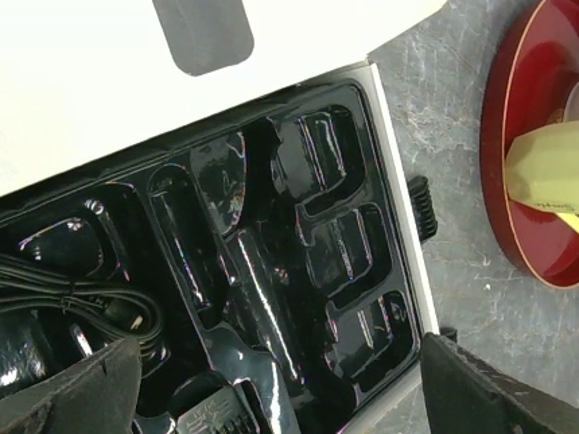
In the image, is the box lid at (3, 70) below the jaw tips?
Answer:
no
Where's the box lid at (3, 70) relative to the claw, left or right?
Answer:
left
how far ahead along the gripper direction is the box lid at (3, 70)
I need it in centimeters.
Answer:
9.4
